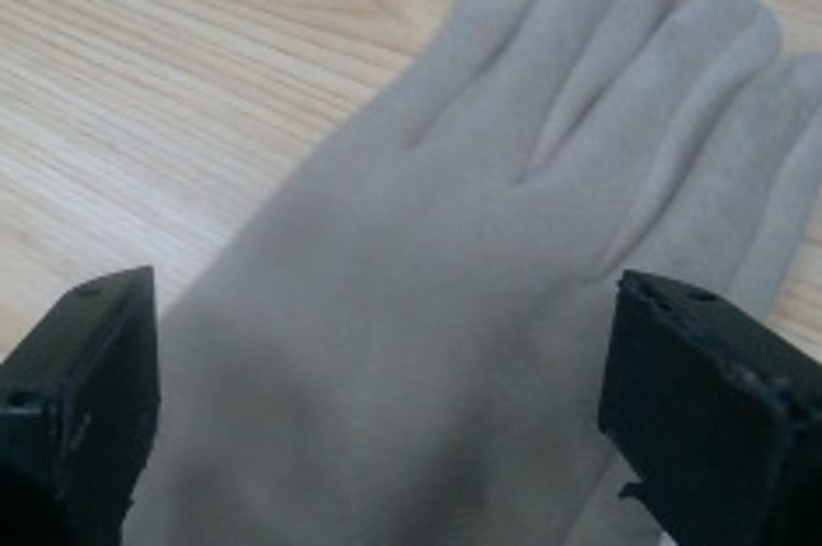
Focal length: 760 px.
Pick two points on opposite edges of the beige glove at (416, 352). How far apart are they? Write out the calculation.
Actual size ≈ 7.3 cm
Edge pixels: (224, 253), (609, 452)
Size in the image = √((609 - 224)² + (452 - 253)²) = 433 px
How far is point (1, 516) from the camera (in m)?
0.066
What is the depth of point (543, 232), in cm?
13.0
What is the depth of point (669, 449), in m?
0.082
